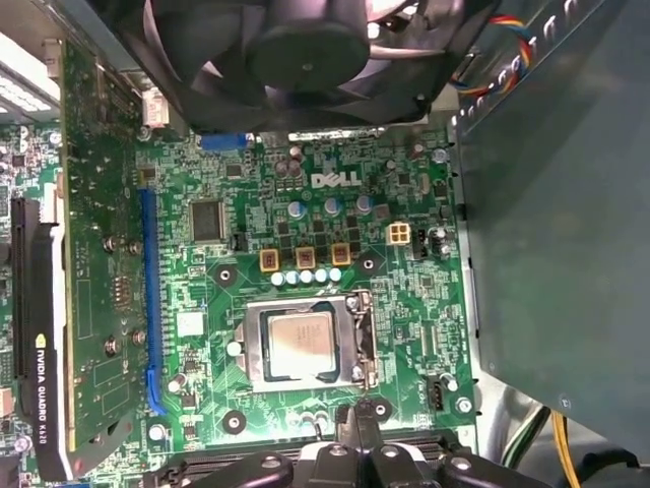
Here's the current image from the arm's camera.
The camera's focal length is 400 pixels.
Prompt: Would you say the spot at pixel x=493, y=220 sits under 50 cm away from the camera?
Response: Yes

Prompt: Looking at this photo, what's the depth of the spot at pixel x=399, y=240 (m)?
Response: Estimated at 0.204 m.

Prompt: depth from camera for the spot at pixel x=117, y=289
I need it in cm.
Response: About 16.7 cm.

